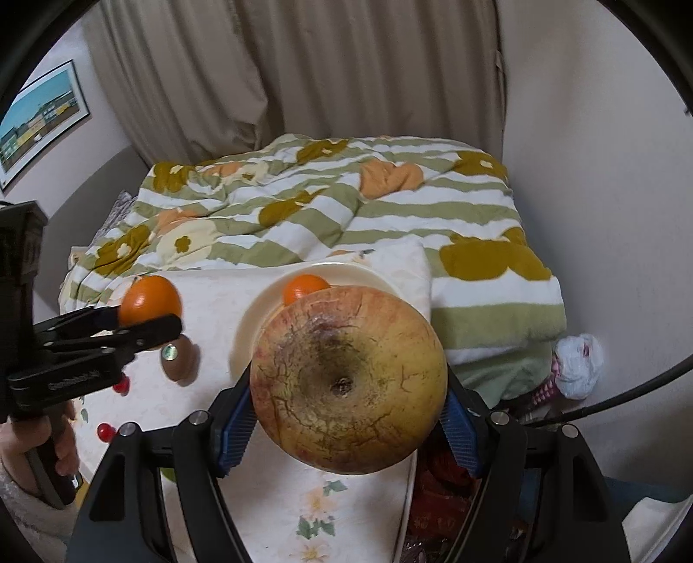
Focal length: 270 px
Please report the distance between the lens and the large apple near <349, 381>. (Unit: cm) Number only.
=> 7.7
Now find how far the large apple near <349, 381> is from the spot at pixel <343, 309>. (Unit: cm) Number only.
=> 2.2
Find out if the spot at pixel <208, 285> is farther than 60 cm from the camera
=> Nope.
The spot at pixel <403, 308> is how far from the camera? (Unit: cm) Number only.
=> 8.5
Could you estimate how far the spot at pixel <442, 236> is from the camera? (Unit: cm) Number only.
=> 56.1
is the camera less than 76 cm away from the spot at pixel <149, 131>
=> Nope.
